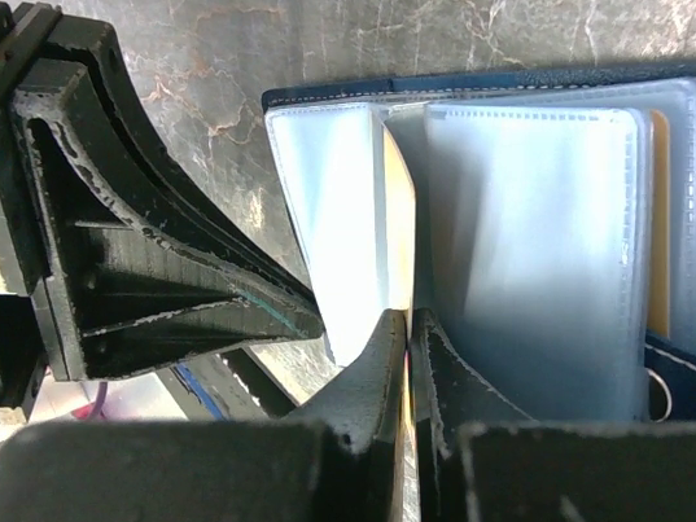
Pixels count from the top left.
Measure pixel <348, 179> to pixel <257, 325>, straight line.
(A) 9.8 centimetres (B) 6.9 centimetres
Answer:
B
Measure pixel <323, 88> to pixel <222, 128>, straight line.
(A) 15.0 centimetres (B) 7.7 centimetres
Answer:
B
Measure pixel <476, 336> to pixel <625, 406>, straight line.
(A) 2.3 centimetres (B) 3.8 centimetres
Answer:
B
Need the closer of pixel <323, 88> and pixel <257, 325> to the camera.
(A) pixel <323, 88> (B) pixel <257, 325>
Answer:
A
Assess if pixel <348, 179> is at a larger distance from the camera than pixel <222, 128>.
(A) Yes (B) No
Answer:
B
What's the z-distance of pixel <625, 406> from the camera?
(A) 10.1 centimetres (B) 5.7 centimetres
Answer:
A
